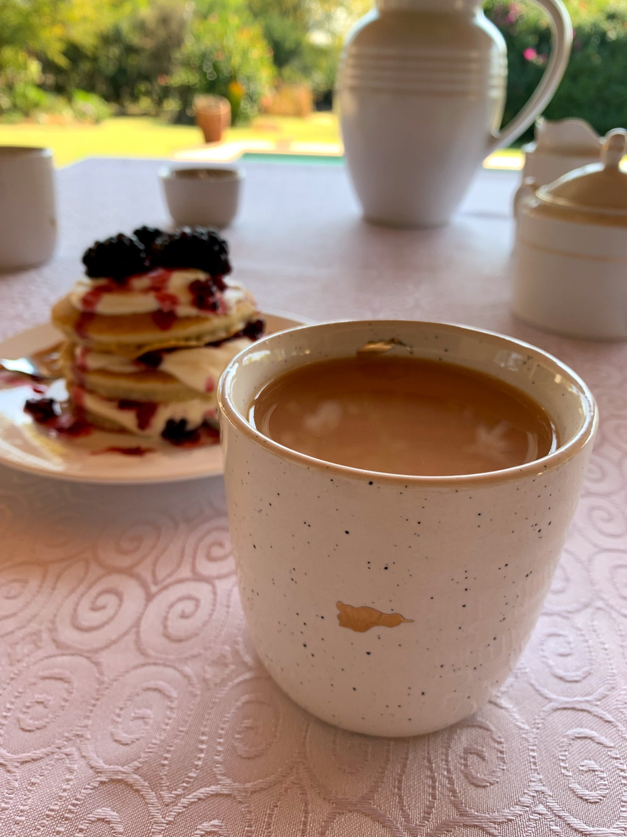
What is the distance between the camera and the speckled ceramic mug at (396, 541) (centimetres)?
About 22.0 centimeters.

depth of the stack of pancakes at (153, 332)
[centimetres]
About 37.5 centimeters.

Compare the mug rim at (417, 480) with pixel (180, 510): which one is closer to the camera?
The mug rim at (417, 480).

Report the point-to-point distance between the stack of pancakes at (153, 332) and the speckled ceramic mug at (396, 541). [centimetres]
About 18.6 centimeters.

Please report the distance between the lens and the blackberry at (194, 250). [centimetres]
About 39.5 centimeters.

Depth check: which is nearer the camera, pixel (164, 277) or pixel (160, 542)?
Pixel (160, 542).

